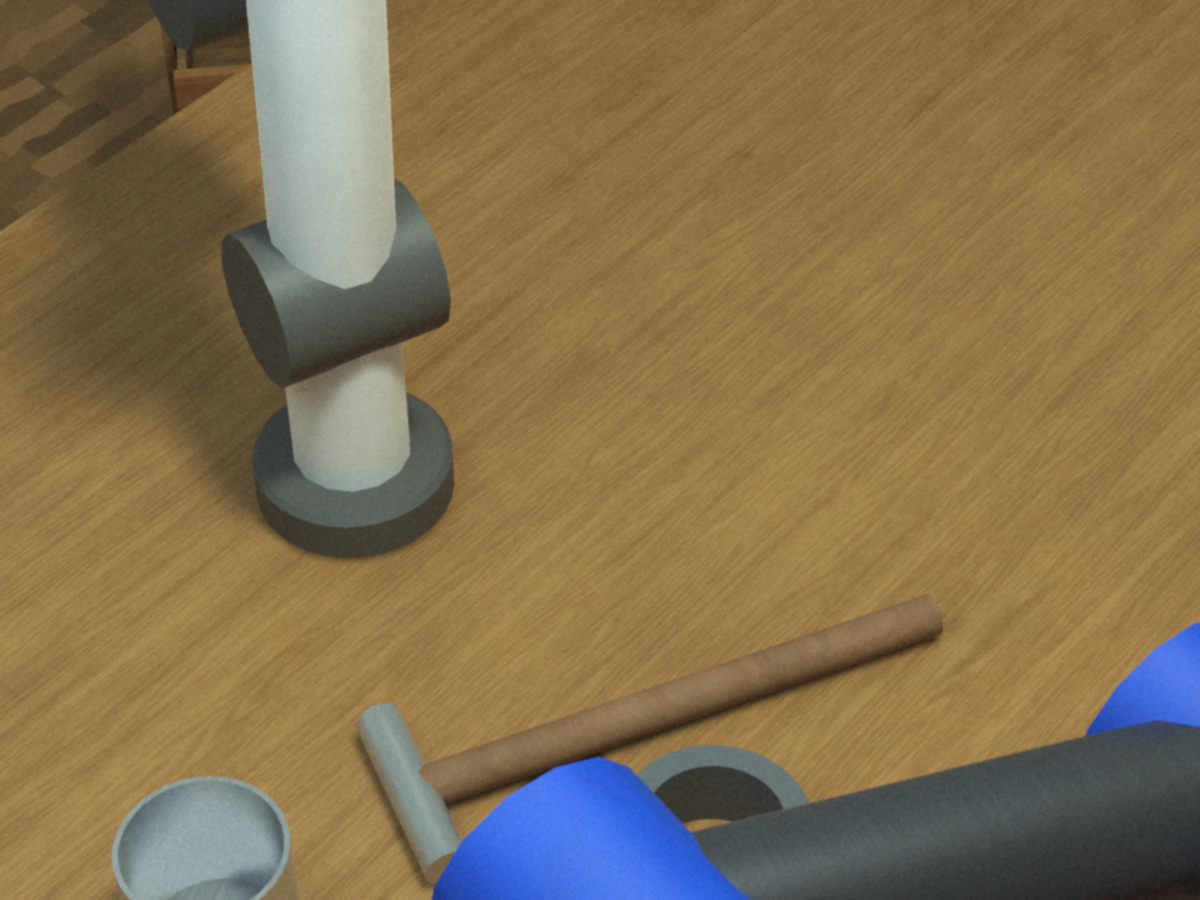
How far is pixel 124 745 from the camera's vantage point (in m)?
1.54

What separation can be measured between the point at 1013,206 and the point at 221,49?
3.540ft

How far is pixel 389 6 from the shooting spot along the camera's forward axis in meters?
2.01

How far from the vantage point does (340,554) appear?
1.63 meters

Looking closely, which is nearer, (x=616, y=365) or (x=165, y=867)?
(x=165, y=867)

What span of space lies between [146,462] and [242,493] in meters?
0.07

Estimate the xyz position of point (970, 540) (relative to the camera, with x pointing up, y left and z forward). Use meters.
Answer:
(-0.054, -0.222, 1.644)

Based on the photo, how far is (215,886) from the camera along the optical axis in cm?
146.8

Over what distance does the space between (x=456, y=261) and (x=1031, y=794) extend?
978 mm

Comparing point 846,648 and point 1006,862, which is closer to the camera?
point 1006,862

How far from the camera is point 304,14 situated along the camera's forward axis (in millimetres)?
1359

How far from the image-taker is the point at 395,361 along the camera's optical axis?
1.58m

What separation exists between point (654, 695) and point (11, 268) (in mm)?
569

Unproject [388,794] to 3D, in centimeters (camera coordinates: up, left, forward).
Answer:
(-18.8, 11.6, 149.6)

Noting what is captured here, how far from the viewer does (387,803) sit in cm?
151.0

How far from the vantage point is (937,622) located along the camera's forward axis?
157.4cm

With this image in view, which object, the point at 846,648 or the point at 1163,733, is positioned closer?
the point at 1163,733
